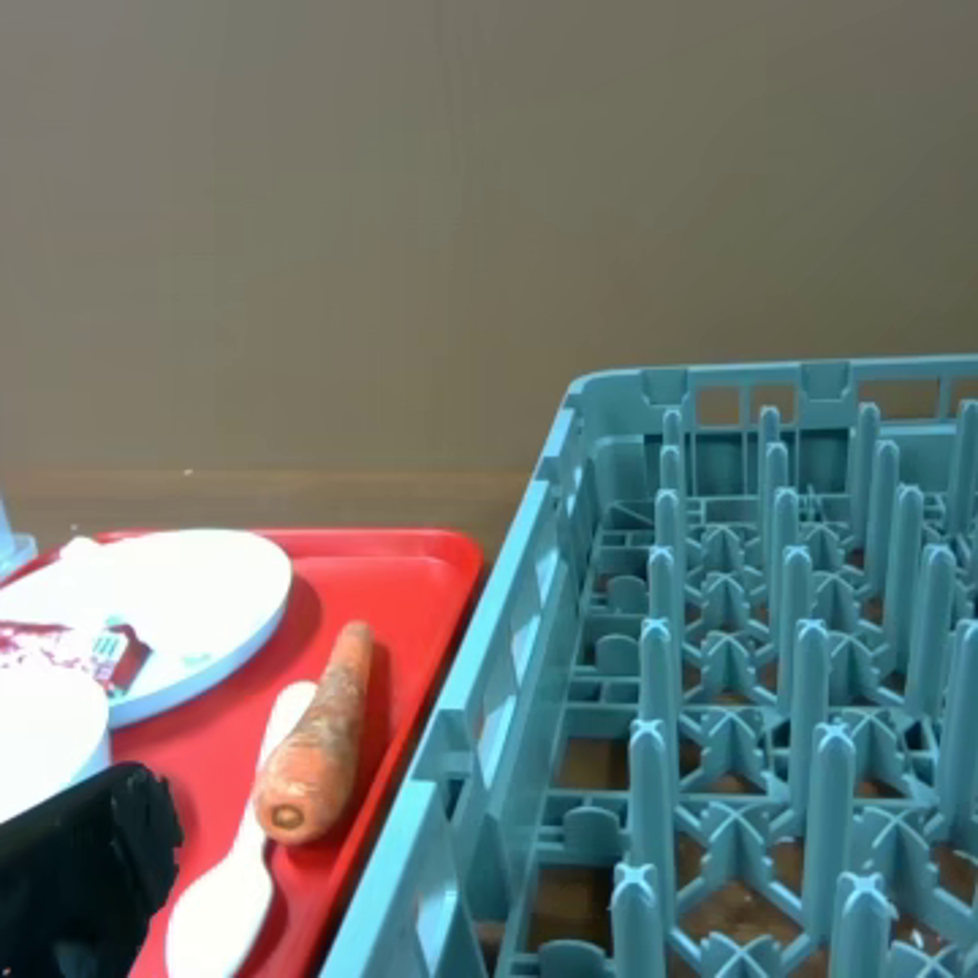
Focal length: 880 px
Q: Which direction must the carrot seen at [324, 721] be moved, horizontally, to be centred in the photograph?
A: right
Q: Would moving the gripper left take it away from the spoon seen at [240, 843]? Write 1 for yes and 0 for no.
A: 0
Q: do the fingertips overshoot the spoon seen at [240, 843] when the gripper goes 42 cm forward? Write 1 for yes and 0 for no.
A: 1
